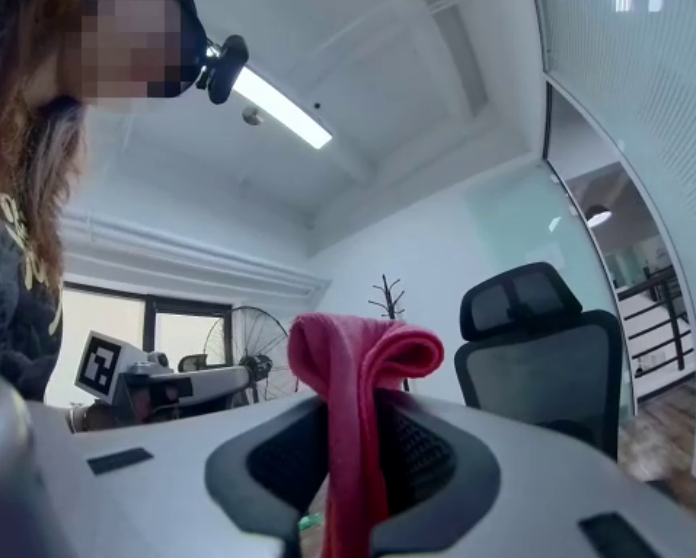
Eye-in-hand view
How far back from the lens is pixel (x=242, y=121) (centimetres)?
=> Seen from the camera, pixel (x=242, y=121) lies at a depth of 195.9 centimetres.
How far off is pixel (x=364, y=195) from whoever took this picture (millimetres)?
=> The camera sees pixel (x=364, y=195) at a depth of 2953 millimetres.
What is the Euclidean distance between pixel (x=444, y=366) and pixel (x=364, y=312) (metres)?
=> A string stretched from pixel (x=444, y=366) to pixel (x=364, y=312) would measure 1.050 metres.
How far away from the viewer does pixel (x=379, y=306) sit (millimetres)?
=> From the viewpoint of this photo, pixel (x=379, y=306) is 2386 millimetres away.
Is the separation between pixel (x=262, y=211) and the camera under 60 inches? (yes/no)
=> No.
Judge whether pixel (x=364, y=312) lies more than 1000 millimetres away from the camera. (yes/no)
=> Yes.
